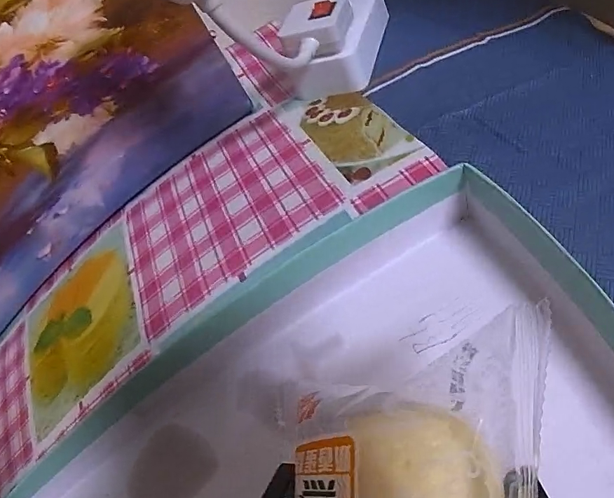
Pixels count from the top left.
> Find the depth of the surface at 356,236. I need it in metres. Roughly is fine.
Its depth is about 0.16 m.
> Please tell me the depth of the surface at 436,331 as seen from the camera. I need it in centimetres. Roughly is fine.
15 cm or so.
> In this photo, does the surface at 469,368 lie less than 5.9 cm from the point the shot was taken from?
No
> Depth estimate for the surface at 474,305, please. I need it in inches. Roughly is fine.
6 in, roughly.
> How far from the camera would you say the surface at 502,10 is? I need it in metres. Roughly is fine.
Depth: 0.28 m.
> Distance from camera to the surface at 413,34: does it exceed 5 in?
Yes
